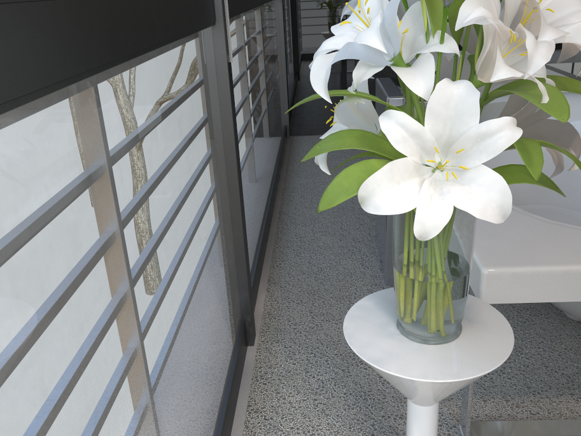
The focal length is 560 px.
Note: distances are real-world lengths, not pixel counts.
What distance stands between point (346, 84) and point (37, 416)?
3.01 m

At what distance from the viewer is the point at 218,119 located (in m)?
2.29

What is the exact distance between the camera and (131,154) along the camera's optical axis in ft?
28.0

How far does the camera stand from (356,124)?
2.99 feet

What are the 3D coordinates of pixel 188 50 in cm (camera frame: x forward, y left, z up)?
(151, 27, 45)

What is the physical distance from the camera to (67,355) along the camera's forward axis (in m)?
1.75

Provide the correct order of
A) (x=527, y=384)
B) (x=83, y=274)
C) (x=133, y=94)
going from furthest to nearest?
1. (x=133, y=94)
2. (x=83, y=274)
3. (x=527, y=384)

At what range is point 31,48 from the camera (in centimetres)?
52

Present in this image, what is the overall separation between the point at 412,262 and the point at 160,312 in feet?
2.64

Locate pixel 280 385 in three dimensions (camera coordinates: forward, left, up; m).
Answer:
(1.64, 0.03, -0.48)

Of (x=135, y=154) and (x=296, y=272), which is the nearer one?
(x=296, y=272)

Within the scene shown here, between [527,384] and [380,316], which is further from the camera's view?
[527,384]

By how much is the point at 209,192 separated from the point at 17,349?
5.59 feet

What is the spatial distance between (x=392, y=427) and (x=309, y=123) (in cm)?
304

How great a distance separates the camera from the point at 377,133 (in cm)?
94

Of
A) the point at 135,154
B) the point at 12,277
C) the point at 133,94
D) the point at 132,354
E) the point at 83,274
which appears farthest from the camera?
the point at 135,154

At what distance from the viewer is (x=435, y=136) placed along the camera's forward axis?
76cm

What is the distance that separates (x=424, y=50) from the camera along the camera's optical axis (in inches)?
30.5

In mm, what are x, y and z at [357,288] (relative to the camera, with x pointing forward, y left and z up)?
(2131, -253, -264)

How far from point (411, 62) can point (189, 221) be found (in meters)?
0.75

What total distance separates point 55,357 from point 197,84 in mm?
1290

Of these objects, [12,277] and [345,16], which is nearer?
[12,277]

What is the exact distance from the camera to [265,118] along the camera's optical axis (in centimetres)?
386
